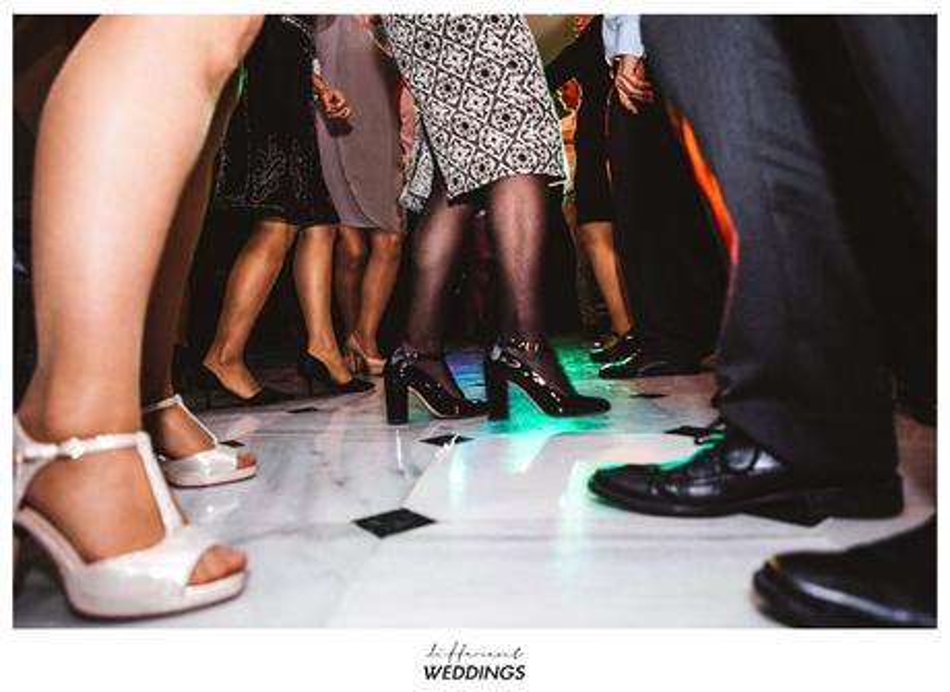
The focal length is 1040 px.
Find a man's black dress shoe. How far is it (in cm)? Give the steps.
Pixel: (742, 486)
Edge pixels: (593, 478), (899, 494)
Apparent span = √((899 - 593)² + (494 - 478)²) = 306 px
Physical span ≈ 30.9 cm
Distance from the camera = focal length × physical span / apparent span = 1040 × 30.9 / 306 = 105.0 cm
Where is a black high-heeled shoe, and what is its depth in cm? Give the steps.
Pixel: (529, 383)
Edge pixels: (486, 364), (608, 410)
Apparent span = √((608 - 486)² + (410 - 364)²) = 130 px
Physical span ≈ 20.2 cm
Distance from the camera = focal length × physical span / apparent span = 1040 × 20.2 / 130 = 161.6 cm
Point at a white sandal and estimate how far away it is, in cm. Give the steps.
Pixel: (127, 571)
Edge pixels: (13, 447), (203, 606)
Apparent span = √((203 - 13)² + (606 - 447)²) = 248 px
Physical span ≈ 20.5 cm
Distance from the camera = focal length × physical span / apparent span = 1040 × 20.5 / 248 = 86.0 cm
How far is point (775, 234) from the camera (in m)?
0.995
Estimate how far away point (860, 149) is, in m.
1.212
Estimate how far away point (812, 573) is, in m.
0.831
